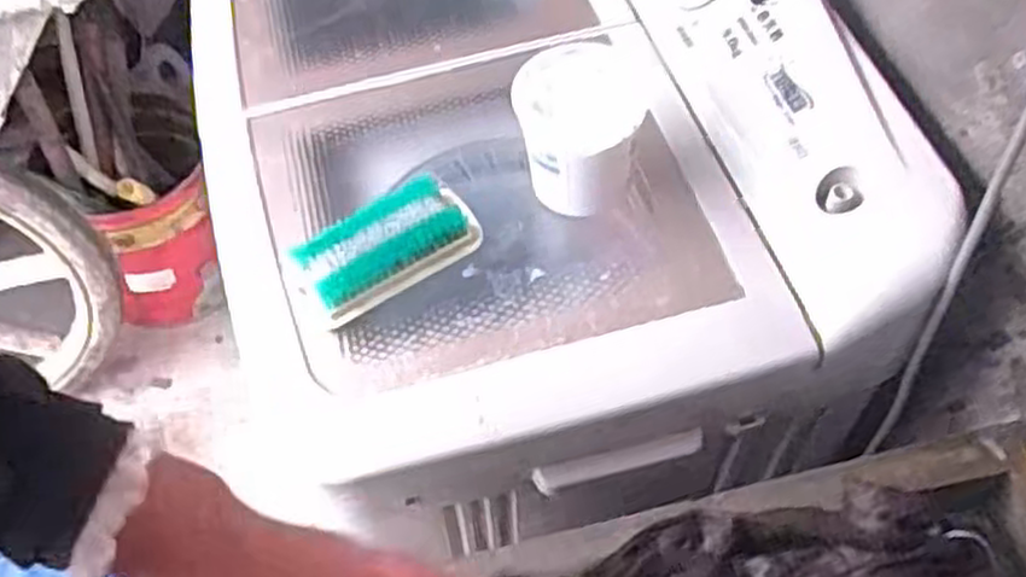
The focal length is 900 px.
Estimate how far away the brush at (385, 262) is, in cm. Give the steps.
Edges: (302, 291), (462, 200)
True span across the line of sight ~ 12.7 cm
Span in the image = sqrt((462 - 302)**2 + (291 - 200)**2) = 184 px
Depth = focal length * true span / span in the image = 900 * 12.7 / 184 = 62.1 cm
